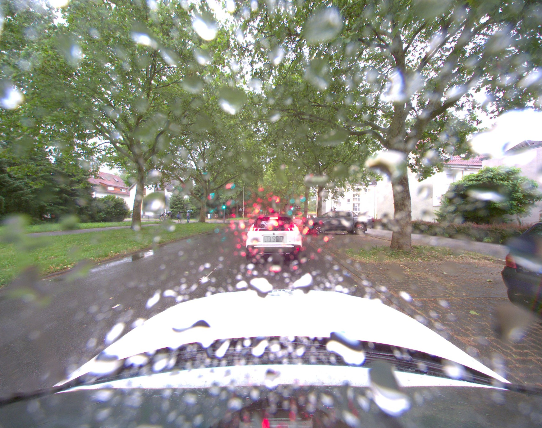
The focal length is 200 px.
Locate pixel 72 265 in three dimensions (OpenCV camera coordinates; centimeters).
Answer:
(-573, 148, 573)

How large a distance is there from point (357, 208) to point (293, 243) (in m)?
55.6

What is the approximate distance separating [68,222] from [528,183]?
1602 inches

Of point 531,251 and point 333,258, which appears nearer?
point 531,251

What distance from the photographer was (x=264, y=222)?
20.1 ft

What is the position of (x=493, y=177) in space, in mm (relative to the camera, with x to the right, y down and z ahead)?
(13078, -2115, 12141)

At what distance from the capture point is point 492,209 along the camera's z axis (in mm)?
12914

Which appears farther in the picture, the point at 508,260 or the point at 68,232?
the point at 68,232

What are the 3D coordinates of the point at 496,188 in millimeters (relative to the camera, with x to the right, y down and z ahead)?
(13107, -1395, 11985)

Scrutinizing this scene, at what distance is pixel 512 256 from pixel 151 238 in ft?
41.7

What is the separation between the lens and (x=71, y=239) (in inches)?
368

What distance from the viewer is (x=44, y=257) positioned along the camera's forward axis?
606cm

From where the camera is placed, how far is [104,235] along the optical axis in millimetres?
11184

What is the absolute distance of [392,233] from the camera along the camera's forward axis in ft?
24.2

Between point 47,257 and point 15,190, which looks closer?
point 47,257

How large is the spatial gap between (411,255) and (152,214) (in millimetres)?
55675

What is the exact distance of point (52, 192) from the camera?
2258 cm

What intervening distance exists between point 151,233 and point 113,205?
70.3 feet

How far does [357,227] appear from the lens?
49.9 feet

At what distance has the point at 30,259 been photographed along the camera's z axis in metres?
5.73

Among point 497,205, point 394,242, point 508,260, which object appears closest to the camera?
point 508,260

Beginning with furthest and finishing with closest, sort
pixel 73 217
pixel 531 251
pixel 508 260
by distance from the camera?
pixel 73 217, pixel 508 260, pixel 531 251

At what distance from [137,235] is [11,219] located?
18339mm
